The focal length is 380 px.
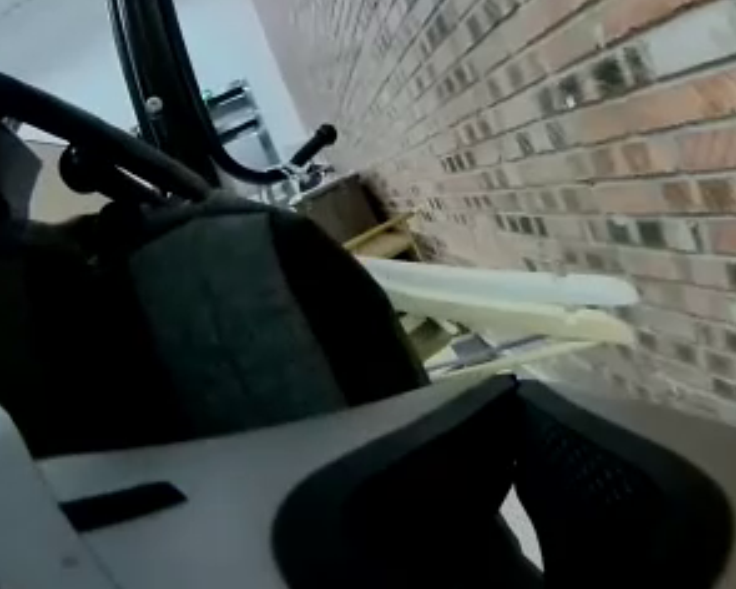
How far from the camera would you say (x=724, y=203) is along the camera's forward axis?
0.27 meters

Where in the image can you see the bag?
(200, 308)

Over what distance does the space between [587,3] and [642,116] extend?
15.2 centimetres

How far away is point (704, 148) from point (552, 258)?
45.1 centimetres

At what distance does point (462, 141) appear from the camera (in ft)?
2.60

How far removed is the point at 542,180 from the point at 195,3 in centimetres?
579.1

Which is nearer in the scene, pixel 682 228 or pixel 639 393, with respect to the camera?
pixel 682 228

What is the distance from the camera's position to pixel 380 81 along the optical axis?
1.12 metres

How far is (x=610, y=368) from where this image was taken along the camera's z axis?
0.72 m

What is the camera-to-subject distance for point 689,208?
316 mm

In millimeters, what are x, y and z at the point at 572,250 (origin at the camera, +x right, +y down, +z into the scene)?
(365, -69, 615)

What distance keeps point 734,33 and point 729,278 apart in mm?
292

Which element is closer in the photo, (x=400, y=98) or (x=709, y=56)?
(x=709, y=56)

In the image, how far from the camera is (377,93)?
1213 millimetres

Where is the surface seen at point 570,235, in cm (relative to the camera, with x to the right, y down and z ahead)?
(35.0, -9.4, 59.4)

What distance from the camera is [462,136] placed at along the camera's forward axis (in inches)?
30.53

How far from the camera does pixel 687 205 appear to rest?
0.32 m

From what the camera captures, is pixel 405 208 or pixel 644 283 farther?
pixel 405 208
